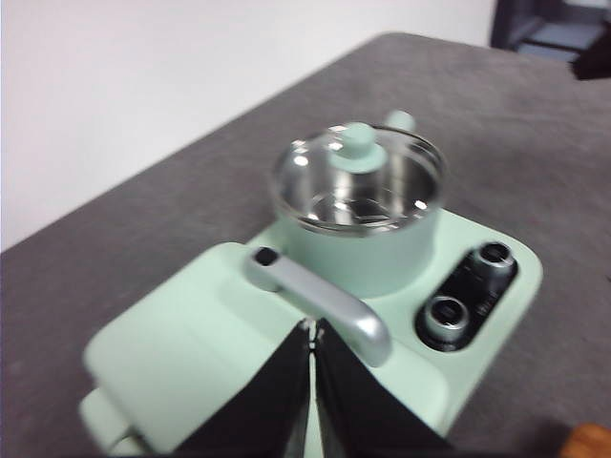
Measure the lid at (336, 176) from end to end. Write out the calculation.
Physical size: about 15.4 cm
Edges: (274, 169), (440, 189)
Size in the image = sqrt((440 - 274)^2 + (189 - 169)^2) = 167 px
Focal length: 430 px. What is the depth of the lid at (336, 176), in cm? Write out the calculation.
Distance = focal length * physical size / size in the image = 430 * 15.4 / 167 = 39.7 cm
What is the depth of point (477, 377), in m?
0.337
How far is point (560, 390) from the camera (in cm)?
37.6
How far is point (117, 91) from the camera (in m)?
0.622
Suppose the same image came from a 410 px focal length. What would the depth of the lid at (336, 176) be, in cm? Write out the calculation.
Distance = focal length * physical size / size in the image = 410 * 15.4 / 167 = 37.8 cm
